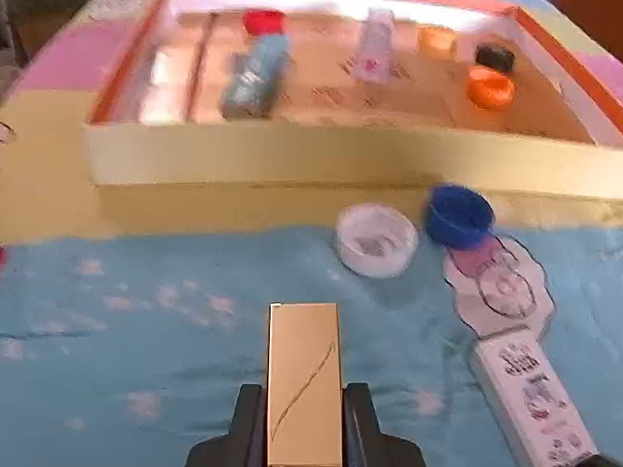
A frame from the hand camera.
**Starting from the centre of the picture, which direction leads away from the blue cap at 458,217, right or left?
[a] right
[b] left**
[b] left

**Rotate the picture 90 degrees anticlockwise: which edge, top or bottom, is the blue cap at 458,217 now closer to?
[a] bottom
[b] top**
[b] top

